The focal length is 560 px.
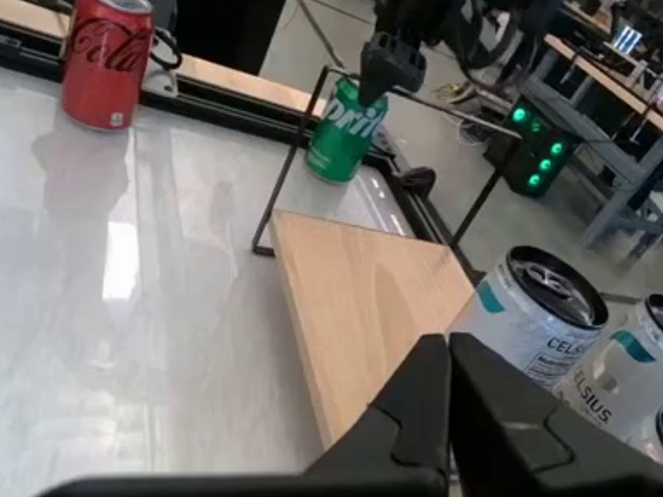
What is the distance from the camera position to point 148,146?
59.4cm

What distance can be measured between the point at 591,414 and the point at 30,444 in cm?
30.4

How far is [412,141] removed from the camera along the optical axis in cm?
352.1

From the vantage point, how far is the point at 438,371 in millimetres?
84

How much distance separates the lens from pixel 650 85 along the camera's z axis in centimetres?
323.3

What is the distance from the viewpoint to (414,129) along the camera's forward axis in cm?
371.7

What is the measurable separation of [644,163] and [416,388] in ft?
11.37

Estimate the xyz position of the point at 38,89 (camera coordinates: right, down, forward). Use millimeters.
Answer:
(-291, -159, 595)

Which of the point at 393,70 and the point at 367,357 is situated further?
the point at 393,70

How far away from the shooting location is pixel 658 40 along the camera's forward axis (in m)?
3.65

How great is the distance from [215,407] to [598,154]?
11.330ft

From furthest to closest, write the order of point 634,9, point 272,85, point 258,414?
point 634,9, point 272,85, point 258,414

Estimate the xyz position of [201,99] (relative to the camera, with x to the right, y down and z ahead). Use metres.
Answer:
(-0.152, -0.177, 0.690)

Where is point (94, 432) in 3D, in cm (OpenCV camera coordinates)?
(-13.5, 10.6, 33.2)

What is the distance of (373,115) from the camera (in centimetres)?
62.6

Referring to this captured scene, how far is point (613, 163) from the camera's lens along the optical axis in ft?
10.43

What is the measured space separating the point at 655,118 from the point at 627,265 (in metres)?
0.94

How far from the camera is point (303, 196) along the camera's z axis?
0.64m

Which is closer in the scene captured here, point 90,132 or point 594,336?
point 594,336

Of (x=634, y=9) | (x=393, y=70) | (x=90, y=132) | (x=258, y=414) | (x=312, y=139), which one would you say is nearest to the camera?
(x=258, y=414)

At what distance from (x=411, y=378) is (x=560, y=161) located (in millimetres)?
3728

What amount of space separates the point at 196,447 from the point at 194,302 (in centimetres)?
12.8

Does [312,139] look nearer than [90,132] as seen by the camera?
No
